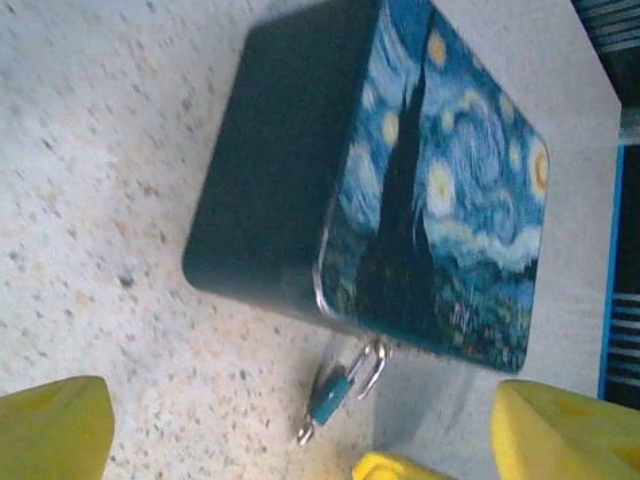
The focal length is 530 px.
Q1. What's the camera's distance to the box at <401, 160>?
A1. 18.7 centimeters

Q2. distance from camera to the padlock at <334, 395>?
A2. 25.4 centimeters

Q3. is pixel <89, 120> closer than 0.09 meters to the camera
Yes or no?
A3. no

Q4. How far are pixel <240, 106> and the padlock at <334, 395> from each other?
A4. 14.1 centimeters

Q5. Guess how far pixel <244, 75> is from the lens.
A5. 21.9 centimeters

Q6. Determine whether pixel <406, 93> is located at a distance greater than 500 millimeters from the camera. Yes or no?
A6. no

